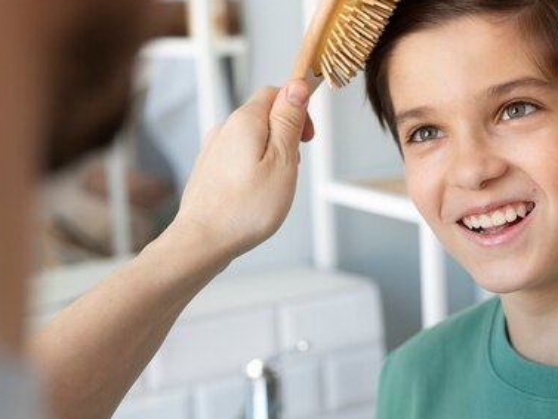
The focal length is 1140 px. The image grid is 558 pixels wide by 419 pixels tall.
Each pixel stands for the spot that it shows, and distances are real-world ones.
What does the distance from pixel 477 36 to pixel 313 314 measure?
2.37 ft

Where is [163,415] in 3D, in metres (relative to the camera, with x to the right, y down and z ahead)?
(-0.13, 0.23, 1.31)

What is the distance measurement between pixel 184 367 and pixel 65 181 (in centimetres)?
111

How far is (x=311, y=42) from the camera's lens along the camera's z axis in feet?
2.32

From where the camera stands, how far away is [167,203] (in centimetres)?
145

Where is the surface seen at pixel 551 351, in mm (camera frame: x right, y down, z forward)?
(184, 96, 761)

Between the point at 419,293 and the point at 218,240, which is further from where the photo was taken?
the point at 419,293

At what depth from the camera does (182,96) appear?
147 centimetres

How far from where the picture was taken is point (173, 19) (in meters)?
1.45

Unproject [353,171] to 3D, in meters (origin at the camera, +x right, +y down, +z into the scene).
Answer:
(0.10, -0.05, 1.60)

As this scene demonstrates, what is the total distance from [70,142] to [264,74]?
1313 millimetres

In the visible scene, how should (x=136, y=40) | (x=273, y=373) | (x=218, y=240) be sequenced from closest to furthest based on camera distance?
(x=136, y=40) → (x=218, y=240) → (x=273, y=373)

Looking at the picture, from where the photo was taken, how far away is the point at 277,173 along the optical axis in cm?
67

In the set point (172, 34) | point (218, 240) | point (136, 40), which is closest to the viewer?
point (136, 40)

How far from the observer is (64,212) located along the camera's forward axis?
1403 mm

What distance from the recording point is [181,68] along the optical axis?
147 cm

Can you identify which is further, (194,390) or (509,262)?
(194,390)

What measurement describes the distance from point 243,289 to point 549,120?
785 mm

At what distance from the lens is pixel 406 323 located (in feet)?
5.38

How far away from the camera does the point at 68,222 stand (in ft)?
4.61

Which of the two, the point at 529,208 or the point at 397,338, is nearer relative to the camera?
the point at 529,208

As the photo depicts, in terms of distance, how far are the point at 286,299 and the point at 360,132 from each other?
0.32 metres

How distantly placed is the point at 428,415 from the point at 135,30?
0.65 meters
